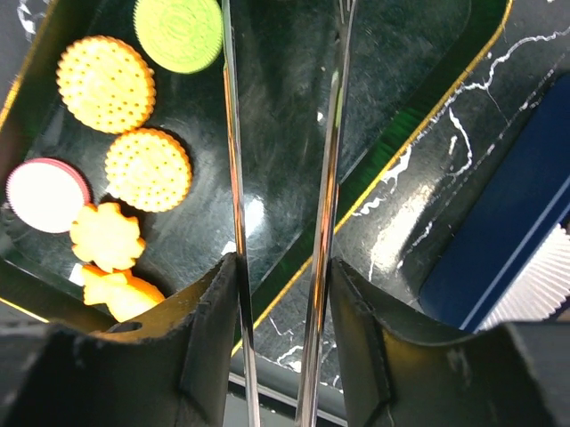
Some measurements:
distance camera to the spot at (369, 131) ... 8 inches
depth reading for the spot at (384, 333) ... 3 inches
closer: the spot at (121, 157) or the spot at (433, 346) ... the spot at (433, 346)
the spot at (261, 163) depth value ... 8 inches
